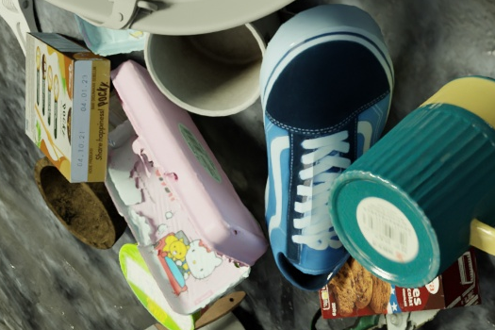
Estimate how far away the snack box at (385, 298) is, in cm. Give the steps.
Edges: (319, 291), (478, 278)
Real size ~ 11.6 cm
Apparent size = sqrt((478 - 319)**2 + (291 - 278)**2) = 160 px
Focal length ~ 870 px
Depth = focal length * real size / apparent size = 870 * 11.6 / 160 = 63.1 cm
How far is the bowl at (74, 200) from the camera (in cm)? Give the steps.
Edges: (39, 159), (113, 245)
Real size ~ 12.4 cm
Apparent size = sqrt((113 - 39)**2 + (245 - 159)**2) = 113 px
Depth = focal length * real size / apparent size = 870 * 12.4 / 113 = 95.5 cm
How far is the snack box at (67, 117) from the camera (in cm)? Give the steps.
Edges: (67, 38), (67, 180)
Real size ~ 13.0 cm
Apparent size = 180 - 38 = 142 px
Depth = focal length * real size / apparent size = 870 * 13.0 / 142 = 79.6 cm
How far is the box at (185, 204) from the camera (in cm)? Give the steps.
Edges: (111, 75), (240, 281)
Real size ~ 19.8 cm
Apparent size = sqrt((240 - 111)**2 + (281 - 75)**2) = 243 px
Depth = focal length * real size / apparent size = 870 * 19.8 / 243 = 70.9 cm
